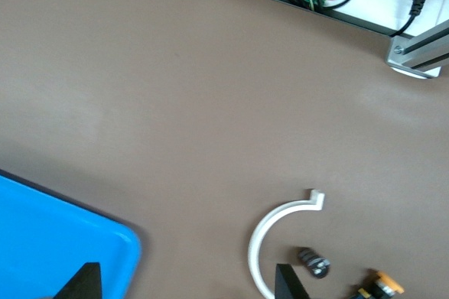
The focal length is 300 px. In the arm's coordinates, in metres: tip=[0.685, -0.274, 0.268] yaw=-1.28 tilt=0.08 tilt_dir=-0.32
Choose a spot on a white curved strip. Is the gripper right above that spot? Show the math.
White curved strip: pixel (317, 196)
Spot straight below the gripper: (191, 206)
Error right in the image ≈ 0.178 m
Error up in the image ≈ 0.012 m
Image right, in the arm's axes = (cos(yaw), sin(yaw)) = (cos(-1.28), sin(-1.28)) = (0.287, -0.958)
Image up, in the arm's axes = (-sin(yaw), cos(yaw)) = (0.958, 0.287)
Move = error right * image right + error up * image up = 0.178 * (0.287, -0.958) + 0.012 * (0.958, 0.287) = (0.063, -0.167) m
New position = tip + move = (0.685, -0.274) + (0.063, -0.167) = (0.748, -0.441) m
Distance to move = sqrt(0.063^2 + (-0.167)^2) = 0.178 m
Lined up (within 0.02 m)? 0.178 >= 0.02, so no
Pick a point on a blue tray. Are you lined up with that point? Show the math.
Blue tray: pixel (26, 240)
Spot straight below the gripper: (191, 206)
Error right in the image ≈ -0.243 m
Error up in the image ≈ -0.044 m
Image right, in the arm's axes = (cos(yaw), sin(yaw)) = (cos(-1.28), sin(-1.28)) = (0.287, -0.958)
Image up, in the arm's axes = (-sin(yaw), cos(yaw)) = (0.958, 0.287)
Move = error right * image right + error up * image up = -0.243 * (0.287, -0.958) + (-0.044) * (0.958, 0.287) = (-0.112, 0.220) m
New position = tip + move = (0.685, -0.274) + (-0.112, 0.220) = (0.573, -0.054) m
Distance to move = sqrt((-0.112)^2 + 0.220^2) = 0.247 m
Lined up (within 0.02 m)? 0.247 >= 0.02, so no
